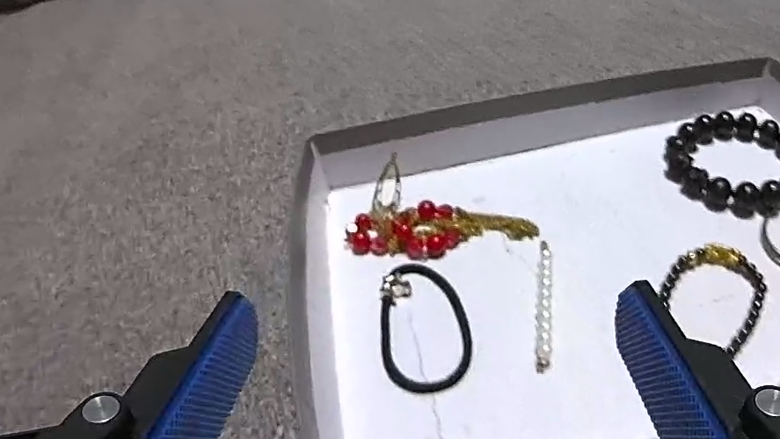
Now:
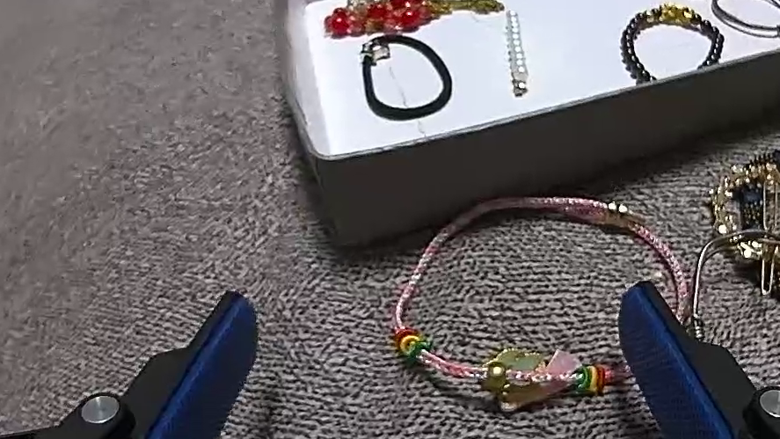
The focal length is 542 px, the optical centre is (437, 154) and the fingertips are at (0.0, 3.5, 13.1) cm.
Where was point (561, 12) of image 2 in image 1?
[598, 248]
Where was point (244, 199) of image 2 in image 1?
out of view
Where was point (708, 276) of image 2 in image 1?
out of view
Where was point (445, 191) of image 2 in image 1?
out of view
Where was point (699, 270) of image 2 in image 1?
out of view
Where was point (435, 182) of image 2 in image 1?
out of view
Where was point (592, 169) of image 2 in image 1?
out of view
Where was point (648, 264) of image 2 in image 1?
out of view
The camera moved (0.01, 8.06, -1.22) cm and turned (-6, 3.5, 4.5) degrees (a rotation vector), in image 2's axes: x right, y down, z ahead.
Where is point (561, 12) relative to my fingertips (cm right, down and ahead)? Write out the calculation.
Same point in image 1: (598, 248)
Lens distortion: small
Corrected for the turn = (598, 248) rotated by (6, -3.5, -4.5) degrees = (565, 178)
Parallax in y = 178 − 12 = 166 px
Pixels from centre = 178 − 154 = 24 px
Depth = (focal length × move down − pixels from centre × move ahead) ÷ parallax = (542 × 8.06 − 24 × (-1.22)) ÷ 166 = (4368.52 − (-29.28)) ÷ 166 = 4397.8 ÷ 166 = 26.5 cm
Right of the camera ≈ 6.3 cm
Down from the camera ≈ -7.2 cm
From the fingertips = (right, down, depth) − fingertips = (6.3, -7.2, 26.5) − (0.0, 3.5, 13.1) = (6.3, -10.7, 13.4) cm
Between the fingers? no
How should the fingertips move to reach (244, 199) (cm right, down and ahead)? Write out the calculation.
Same point in image 1: out of view, so can't triangulate
Estimated depth ≈ 18.5 cm
Right of the camera ≈ -6.9 cm
Down from the camera ≈ 1.6 cm
From the fingertips = (right, down, depth) − fingertips = (-6.9, 1.6, 18.5) − (0.0, 3.5, 13.1) = (-6.9, -1.9, 5.4) cm
Between the fingers? no
